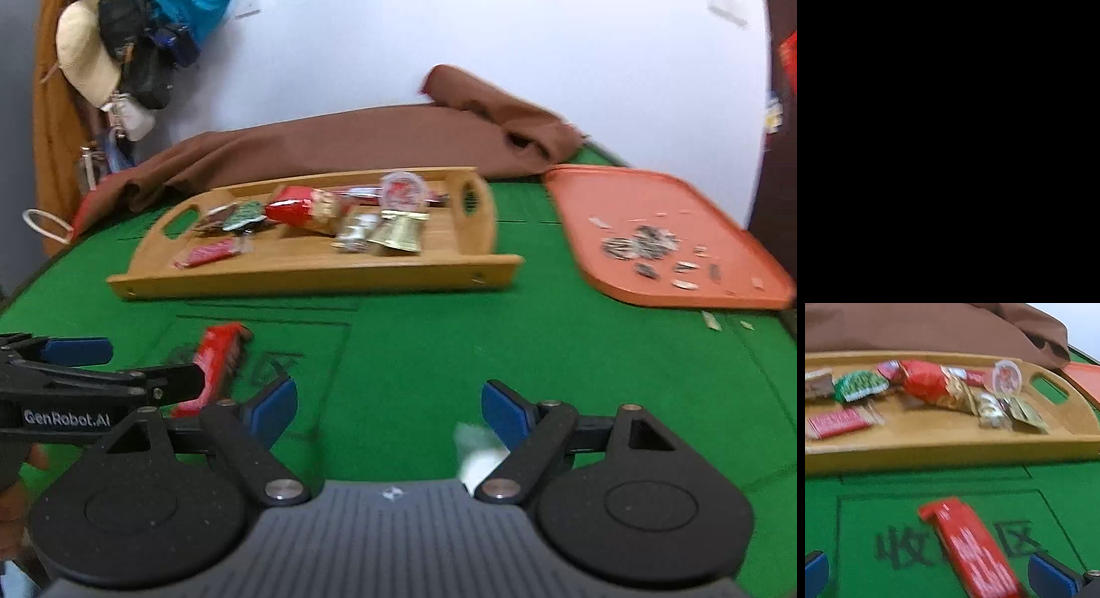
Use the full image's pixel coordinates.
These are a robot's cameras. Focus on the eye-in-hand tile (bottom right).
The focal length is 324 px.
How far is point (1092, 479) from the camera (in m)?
0.276
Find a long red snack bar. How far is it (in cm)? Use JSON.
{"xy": [976, 562], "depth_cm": 17.2}
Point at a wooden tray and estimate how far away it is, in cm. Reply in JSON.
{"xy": [915, 450], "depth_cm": 24.1}
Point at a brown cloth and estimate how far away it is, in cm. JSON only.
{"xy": [846, 325], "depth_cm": 44.2}
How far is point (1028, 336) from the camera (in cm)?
60.8
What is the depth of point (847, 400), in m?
0.299
